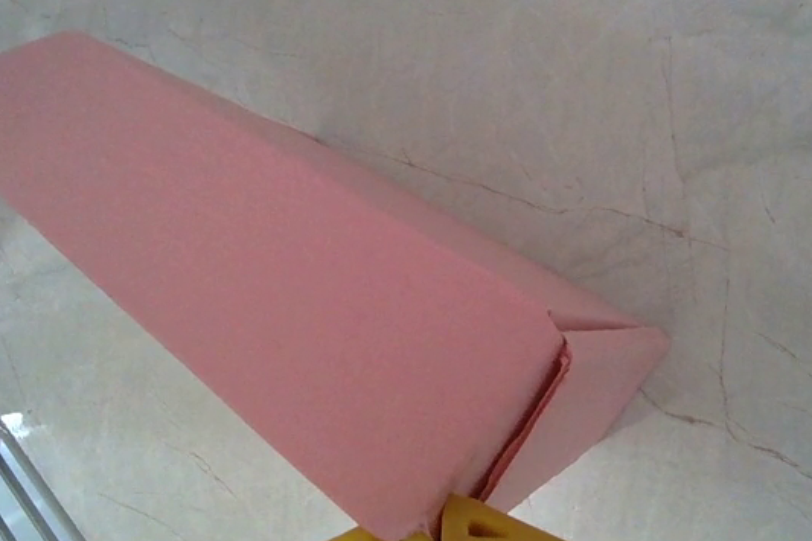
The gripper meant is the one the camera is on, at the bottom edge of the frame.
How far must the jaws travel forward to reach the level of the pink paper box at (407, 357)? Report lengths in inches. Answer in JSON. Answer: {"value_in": 0.3}
